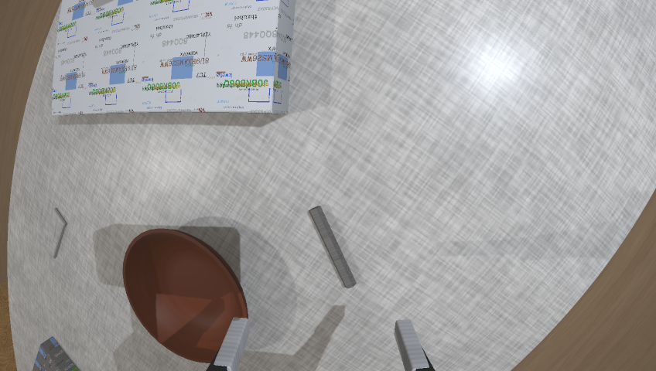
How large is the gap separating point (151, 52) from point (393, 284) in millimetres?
242

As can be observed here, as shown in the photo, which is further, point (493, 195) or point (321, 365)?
point (321, 365)

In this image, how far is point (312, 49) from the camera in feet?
0.707

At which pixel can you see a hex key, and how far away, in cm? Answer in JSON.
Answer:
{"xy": [60, 233], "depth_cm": 29.8}

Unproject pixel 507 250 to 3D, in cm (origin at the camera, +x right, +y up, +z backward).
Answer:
(12.8, -4.7, -21.3)

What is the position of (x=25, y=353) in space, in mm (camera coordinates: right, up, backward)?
(-602, -335, -415)

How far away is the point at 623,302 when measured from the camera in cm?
82.3

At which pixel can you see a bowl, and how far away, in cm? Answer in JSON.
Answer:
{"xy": [182, 292], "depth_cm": 27.1}

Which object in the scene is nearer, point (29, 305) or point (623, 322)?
point (29, 305)

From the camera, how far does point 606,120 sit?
0.181m

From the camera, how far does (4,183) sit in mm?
1343

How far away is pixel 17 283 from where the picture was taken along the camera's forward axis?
0.361m

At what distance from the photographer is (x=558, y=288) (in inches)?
8.26

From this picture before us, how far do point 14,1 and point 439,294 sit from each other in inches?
94.01

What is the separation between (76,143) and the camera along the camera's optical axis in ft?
0.899

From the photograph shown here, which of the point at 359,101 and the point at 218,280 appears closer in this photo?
the point at 359,101

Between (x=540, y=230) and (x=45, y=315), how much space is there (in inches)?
24.30

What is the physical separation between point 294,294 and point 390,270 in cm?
7.7

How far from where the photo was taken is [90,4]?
0.208 m
